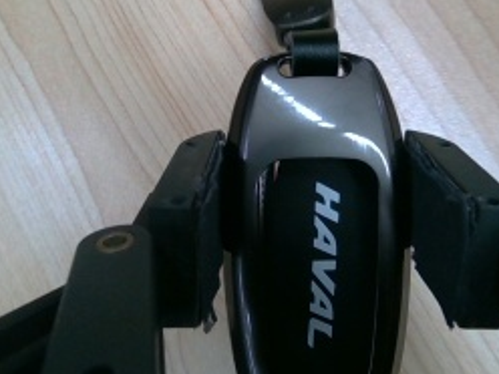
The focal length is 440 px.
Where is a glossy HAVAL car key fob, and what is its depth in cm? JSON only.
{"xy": [314, 230], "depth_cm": 8.1}
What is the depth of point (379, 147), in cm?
7.9
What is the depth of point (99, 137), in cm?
15.4
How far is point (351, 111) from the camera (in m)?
0.08
